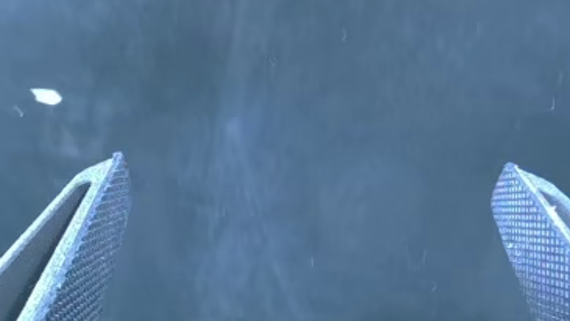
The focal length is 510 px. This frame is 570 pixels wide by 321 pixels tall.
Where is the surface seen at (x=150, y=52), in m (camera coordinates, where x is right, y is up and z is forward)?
(-0.104, 0.082, 0.394)

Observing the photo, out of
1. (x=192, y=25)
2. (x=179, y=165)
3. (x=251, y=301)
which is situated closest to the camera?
(x=251, y=301)

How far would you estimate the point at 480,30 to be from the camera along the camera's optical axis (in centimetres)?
37.9

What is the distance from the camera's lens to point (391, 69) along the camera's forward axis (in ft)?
1.234

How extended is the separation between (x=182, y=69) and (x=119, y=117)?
6.0 cm

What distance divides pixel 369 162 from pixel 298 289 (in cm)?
10.1

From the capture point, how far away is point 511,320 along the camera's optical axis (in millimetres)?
326

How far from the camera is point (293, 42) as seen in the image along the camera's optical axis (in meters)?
0.388

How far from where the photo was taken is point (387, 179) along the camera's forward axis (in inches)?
14.00

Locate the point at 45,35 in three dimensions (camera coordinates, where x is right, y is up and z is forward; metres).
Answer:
(-0.188, 0.098, 0.402)

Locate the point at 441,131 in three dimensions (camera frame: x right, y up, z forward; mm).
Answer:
(110, 20, 362)

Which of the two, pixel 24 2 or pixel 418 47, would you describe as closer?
pixel 418 47

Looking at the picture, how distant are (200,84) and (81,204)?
0.931 feet

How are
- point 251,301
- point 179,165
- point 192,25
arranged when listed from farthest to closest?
1. point 192,25
2. point 179,165
3. point 251,301

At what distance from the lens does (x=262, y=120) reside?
37.3cm

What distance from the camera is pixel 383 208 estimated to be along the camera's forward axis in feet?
1.151

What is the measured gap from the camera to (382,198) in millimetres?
352

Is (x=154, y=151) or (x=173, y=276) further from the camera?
(x=154, y=151)

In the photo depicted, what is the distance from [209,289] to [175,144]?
4.28 inches

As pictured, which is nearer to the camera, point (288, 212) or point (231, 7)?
point (288, 212)

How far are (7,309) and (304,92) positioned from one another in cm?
30.8

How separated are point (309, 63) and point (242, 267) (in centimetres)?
15.7

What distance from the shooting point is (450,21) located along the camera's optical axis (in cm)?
38.3
